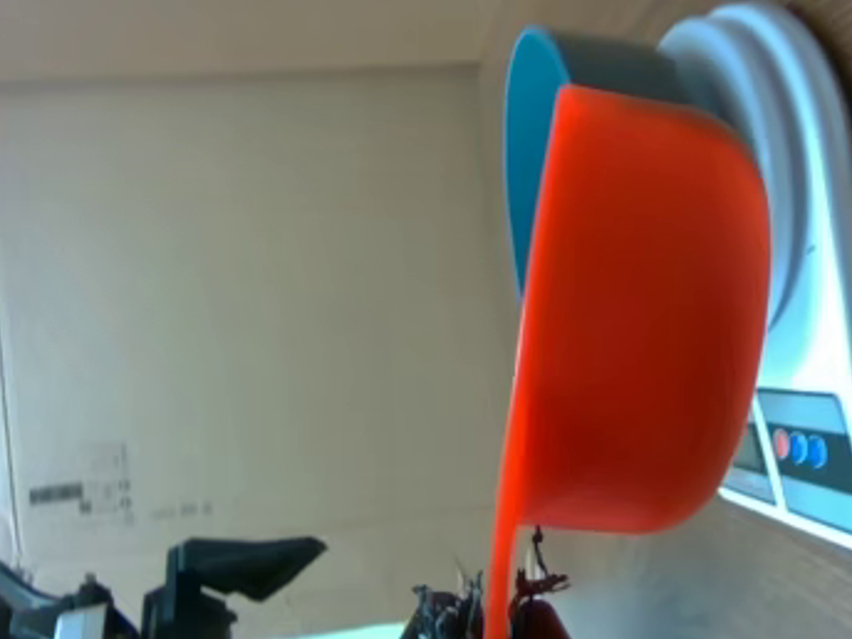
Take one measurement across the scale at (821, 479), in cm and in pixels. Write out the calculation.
Real size: about 21.4 cm
Edge pixels: (741, 3), (823, 539)
Size in pixels = sqrt((823 - 741)^2 + (539 - 3)^2) = 542 px
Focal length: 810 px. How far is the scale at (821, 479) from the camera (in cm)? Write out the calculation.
Distance = focal length * real size / size in pixels = 810 * 21.4 / 542 = 32.0 cm
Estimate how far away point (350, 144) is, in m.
1.06
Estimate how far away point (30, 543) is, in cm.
104.8
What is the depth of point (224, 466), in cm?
109.2
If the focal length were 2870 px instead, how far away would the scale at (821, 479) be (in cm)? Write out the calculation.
Distance = focal length * real size / size in pixels = 2870 * 21.4 / 542 = 113.3 cm
